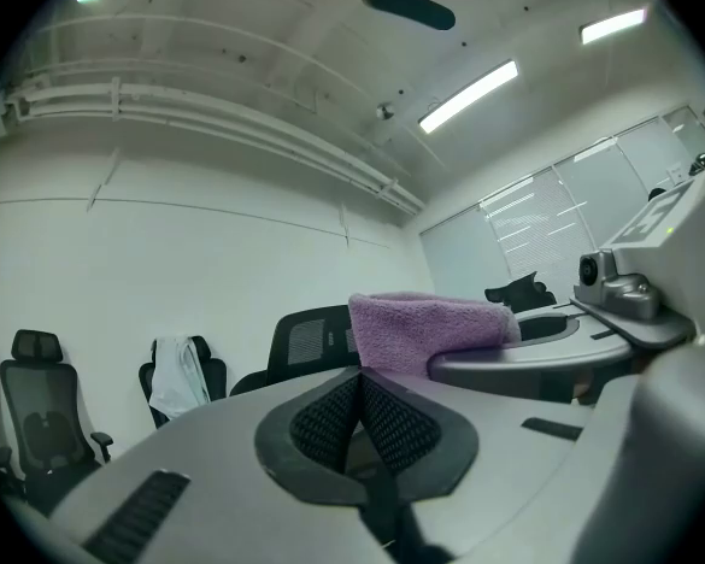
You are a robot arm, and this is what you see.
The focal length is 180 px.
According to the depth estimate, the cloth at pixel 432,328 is 0.09 m from the camera.
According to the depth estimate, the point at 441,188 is 2.58 m from the camera.
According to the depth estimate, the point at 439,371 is 0.09 m from the camera.
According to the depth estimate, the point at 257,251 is 1.40 m from the camera.
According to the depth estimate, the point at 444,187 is 2.55 m from the camera.
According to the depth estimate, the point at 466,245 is 2.34 m from the camera.
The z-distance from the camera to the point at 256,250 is 1.40 m.
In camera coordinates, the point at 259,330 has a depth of 1.22 m.
